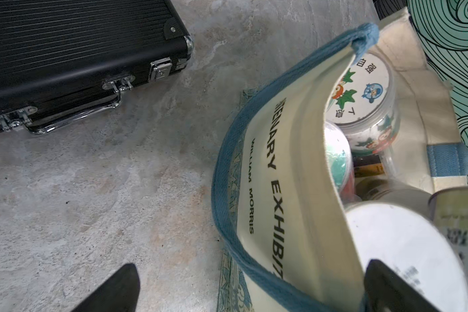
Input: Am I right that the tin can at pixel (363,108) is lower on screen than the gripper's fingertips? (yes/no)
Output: No.
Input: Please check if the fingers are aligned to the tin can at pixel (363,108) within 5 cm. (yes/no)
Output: No.
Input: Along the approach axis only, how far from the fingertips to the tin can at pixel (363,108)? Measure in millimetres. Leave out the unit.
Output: 139
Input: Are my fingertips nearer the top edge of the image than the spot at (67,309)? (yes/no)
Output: Yes.
